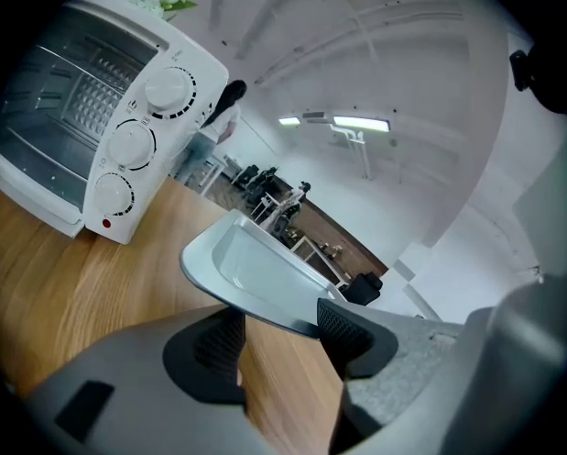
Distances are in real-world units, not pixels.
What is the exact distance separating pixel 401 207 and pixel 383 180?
0.819 metres

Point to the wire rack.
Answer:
(78, 95)

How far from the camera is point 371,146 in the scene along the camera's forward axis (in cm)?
256.9

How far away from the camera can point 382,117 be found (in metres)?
1.822

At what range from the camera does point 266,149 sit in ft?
16.136

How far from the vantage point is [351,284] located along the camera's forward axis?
2.112 meters

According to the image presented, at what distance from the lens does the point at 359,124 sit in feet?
6.325

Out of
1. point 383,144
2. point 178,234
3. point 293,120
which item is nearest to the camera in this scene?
point 178,234

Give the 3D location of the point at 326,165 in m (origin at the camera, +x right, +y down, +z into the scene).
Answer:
(1.299, -1.875, 3.924)

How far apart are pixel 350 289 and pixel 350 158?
10.830ft

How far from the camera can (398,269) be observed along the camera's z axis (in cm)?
197.8

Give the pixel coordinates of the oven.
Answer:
[137, 133]

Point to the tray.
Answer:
[257, 270]

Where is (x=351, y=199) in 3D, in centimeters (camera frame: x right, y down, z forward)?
(161.7, -67.4, 311.0)

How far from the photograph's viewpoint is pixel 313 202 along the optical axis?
3723 millimetres

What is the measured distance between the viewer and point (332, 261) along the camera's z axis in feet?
8.242

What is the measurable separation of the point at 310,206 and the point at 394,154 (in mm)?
2354

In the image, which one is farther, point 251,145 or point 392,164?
point 251,145

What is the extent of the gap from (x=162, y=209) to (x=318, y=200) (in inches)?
144.13

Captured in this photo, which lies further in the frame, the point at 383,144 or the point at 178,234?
the point at 383,144
